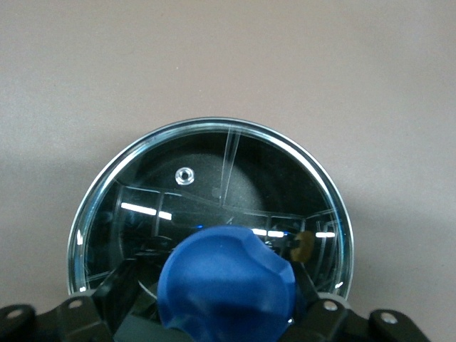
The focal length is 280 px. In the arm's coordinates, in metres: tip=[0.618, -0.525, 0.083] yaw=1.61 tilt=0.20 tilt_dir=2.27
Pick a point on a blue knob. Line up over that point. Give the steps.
Blue knob: at (226, 286)
Where the gripper would land: (212, 278)
Gap right in the image: about 0.002 m
Gap up in the image: about 0.011 m (measured parallel to the ground, though from here the point appears below the landing spot)
Image right, in the arm's axes = (cos(yaw), sin(yaw)) = (cos(1.61), sin(1.61)) = (-0.039, 0.999)
Image up, in the arm's axes = (-sin(yaw), cos(yaw)) = (-0.999, -0.039)
Move = gap right * image right + gap up * image up = 0.002 * (-0.039, 0.999) + 0.011 * (-0.999, -0.039) = (-0.011, 0.002) m
Goal = tip + move = (0.618, -0.525) + (-0.011, 0.002) = (0.607, -0.523) m
Length of the move = sqrt((-0.011)^2 + 0.002^2) = 0.011 m
Lined up to begin with (within 0.02 m)? 0.011 < 0.02, so yes
